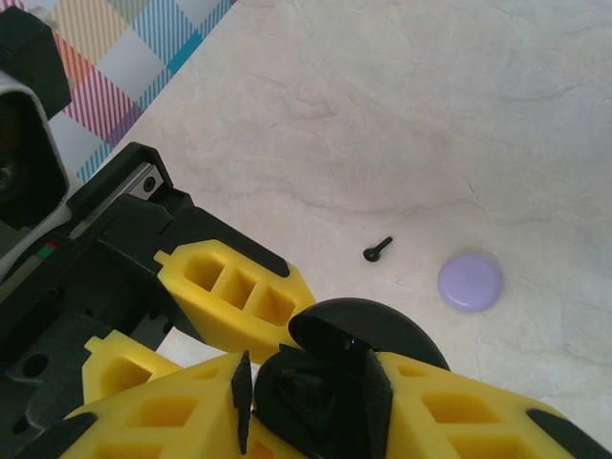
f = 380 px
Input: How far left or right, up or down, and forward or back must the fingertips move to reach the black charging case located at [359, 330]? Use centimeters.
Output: Right: 1.2 centimeters; up: 1.1 centimeters; forward: 0.3 centimeters.
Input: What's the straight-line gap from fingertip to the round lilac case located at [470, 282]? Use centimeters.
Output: 25.9 centimeters.
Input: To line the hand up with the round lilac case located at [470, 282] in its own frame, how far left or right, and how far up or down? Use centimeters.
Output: Right: 13.8 centimeters; down: 10.3 centimeters.
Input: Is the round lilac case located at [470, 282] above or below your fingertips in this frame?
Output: Above.
